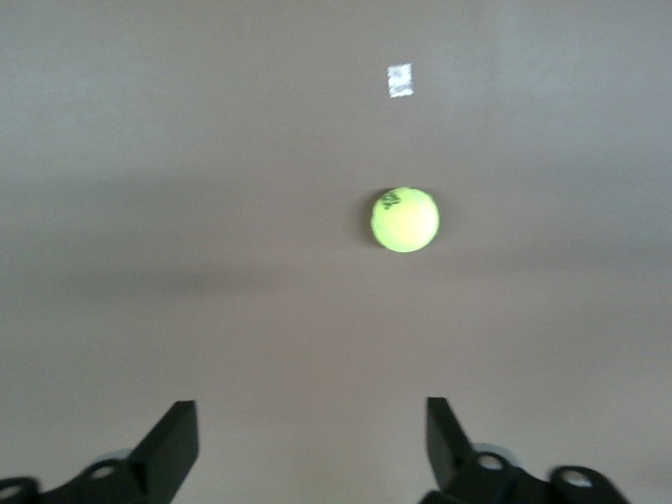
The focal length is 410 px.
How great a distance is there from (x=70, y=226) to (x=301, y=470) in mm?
421

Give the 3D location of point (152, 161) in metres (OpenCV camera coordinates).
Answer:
(-0.194, -0.099, 0.421)

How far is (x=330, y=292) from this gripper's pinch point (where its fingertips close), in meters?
0.314

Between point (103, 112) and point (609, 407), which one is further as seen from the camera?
point (609, 407)

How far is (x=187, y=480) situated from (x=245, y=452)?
9.1 centimetres

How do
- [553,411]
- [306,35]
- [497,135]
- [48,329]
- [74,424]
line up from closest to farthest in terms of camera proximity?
[306,35] → [497,135] → [48,329] → [74,424] → [553,411]

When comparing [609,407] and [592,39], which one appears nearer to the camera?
[592,39]

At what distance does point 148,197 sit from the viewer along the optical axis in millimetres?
432

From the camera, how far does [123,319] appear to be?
472 millimetres

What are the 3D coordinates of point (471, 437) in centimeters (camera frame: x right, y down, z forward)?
(17.9, 24.3, 54.4)

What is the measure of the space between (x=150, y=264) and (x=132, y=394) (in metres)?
0.176

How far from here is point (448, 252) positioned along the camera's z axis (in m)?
0.471

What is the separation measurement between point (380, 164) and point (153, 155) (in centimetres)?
23.7

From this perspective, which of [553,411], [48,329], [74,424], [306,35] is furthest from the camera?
[553,411]

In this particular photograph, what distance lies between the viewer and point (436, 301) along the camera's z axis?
19.27 inches

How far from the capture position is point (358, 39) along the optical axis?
397mm

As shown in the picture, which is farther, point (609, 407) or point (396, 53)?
point (609, 407)

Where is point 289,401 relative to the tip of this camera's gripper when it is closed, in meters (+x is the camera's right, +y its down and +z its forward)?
(-0.054, 0.123, 0.354)

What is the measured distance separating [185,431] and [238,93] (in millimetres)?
351

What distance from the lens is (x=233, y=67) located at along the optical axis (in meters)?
0.399

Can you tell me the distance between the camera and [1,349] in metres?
0.473

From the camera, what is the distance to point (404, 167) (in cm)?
43.8

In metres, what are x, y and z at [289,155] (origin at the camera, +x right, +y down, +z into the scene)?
(-0.053, -0.106, 0.428)

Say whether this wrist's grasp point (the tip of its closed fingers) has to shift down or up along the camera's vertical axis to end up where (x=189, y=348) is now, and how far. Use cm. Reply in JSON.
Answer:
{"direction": "down", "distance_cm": 4.8}

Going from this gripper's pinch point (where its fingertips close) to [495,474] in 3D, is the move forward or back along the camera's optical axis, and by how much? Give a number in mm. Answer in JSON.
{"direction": "back", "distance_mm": 63}

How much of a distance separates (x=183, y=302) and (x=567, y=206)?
455 millimetres

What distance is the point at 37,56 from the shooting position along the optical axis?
0.387 metres
